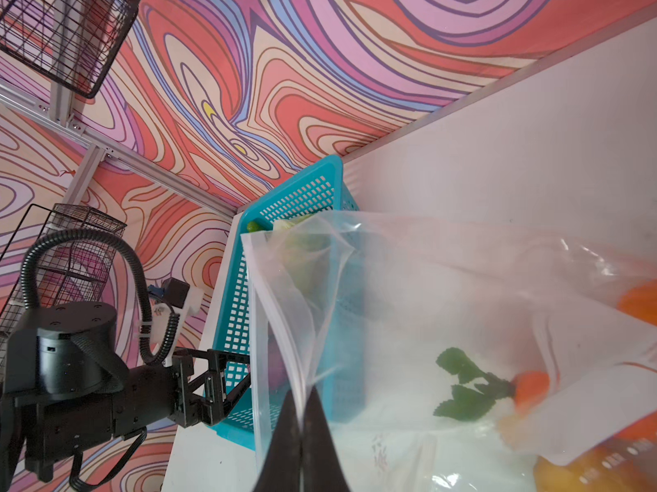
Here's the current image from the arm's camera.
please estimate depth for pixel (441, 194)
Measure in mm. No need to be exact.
388 mm or so.

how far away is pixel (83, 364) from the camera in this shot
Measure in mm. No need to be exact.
Its depth is about 208 mm.

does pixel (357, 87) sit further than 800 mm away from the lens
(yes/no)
no

